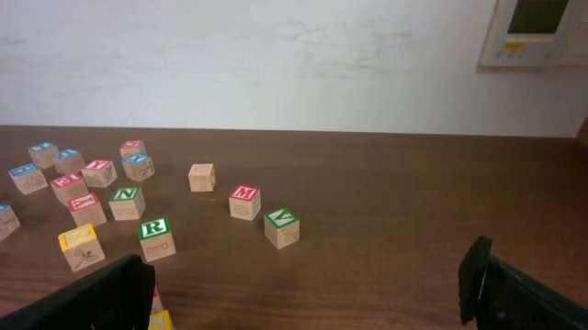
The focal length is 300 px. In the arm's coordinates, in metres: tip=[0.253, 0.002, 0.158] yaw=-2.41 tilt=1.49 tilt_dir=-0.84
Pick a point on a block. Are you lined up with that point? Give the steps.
Block: pixel (78, 239)
Where the gripper would land if lowered straight down: below the picture
Error right in the picture ≈ -0.222 m
Error up in the picture ≈ 0.160 m
Picture right, in the arm's axes = (cos(yaw), sin(yaw)) = (cos(-2.41), sin(-2.41)) = (-0.744, -0.668)
Picture up, in the arm's axes = (-sin(yaw), cos(yaw)) = (0.668, -0.744)
Move = error right · picture right + error up · picture up = -0.222 · (-0.744, -0.668) + 0.160 · (0.668, -0.744) = (0.272, 0.029) m
Goal = tip + move = (0.253, 0.002) + (0.272, 0.029) = (0.525, 0.031) m
Length of the move = √(0.272² + 0.029²) = 0.274 m
Lined up (within 0.02 m)? 0.274 ≥ 0.02, so no
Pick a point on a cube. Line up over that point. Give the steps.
Cube: pixel (156, 238)
Where the gripper would land if lowered straight down: below the picture
Error right in the picture ≈ -0.144 m
Error up in the picture ≈ 0.166 m
Picture right, in the arm's axes = (cos(yaw), sin(yaw)) = (cos(-2.41), sin(-2.41)) = (-0.744, -0.668)
Picture up, in the arm's axes = (-sin(yaw), cos(yaw)) = (0.668, -0.744)
Move = error right · picture right + error up · picture up = -0.144 · (-0.744, -0.668) + 0.166 · (0.668, -0.744) = (0.218, -0.027) m
Goal = tip + move = (0.253, 0.002) + (0.218, -0.027) = (0.471, -0.025) m
Length of the move = √(0.218² + (-0.027)²) = 0.220 m
Lined up to begin with (within 0.02 m)? 0.220 ≥ 0.02, so no
